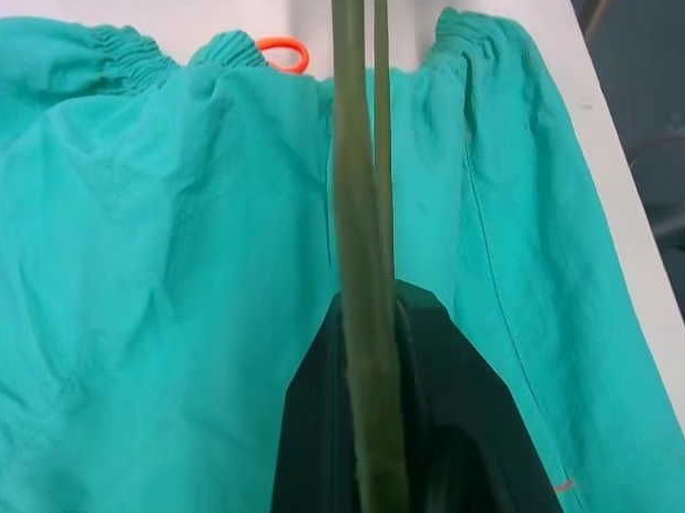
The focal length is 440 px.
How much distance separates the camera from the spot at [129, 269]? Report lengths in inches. 6.7 inches
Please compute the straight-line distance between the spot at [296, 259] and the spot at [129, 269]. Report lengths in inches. 2.6 inches
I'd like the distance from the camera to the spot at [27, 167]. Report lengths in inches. 7.6 inches
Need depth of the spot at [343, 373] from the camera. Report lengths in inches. 2.7 inches
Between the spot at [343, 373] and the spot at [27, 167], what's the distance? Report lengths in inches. 7.8 inches
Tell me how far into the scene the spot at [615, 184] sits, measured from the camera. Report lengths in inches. 7.6 inches
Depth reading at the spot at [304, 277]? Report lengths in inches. 6.9 inches
